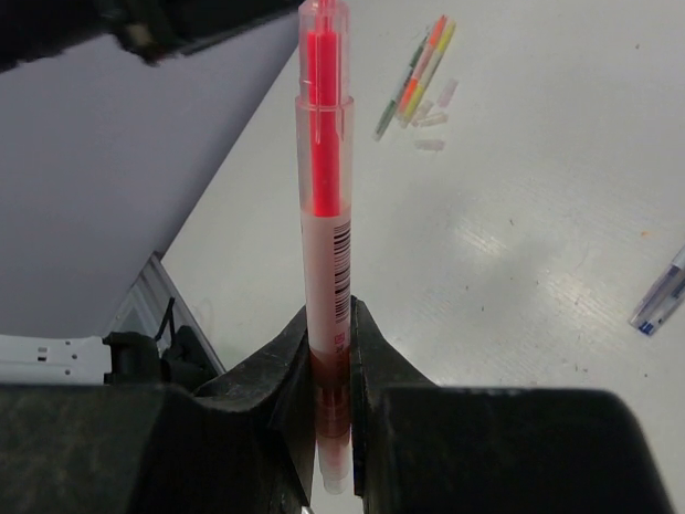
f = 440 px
Input: Pixel x=215, y=358 is how far from the camera? (Unit: cm) No need to be exact.
Output: approx. 61 cm
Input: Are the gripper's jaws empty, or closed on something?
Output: The jaws are closed on a clear pen with a bright pinkish-red inside.
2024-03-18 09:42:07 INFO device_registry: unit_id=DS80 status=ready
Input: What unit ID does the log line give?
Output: DS80
Input: Say how much deeper pixel x=410, y=214 sits than pixel x=486, y=281. (Unit: cm) No need to be exact.
Output: approx. 7 cm
Input: What is the distance between the red pen located at x=324, y=180 and pixel x=113, y=349, measured point to point? (Unit: cm) No need to be exact.
Output: approx. 50 cm
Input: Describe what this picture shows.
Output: A gripper holds a pinkish-red highlighter-like pen with a barcode label over a white tabletop, where several other pens and some small pale pieces are lying.
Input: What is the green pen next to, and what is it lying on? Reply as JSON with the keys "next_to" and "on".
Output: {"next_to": "orange and yellow pens", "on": "white tabletop"}
Input: I'd like the distance from the camera to the red pen located at x=324, y=180. (Unit: cm) No need to be exact.
Output: approx. 9 cm
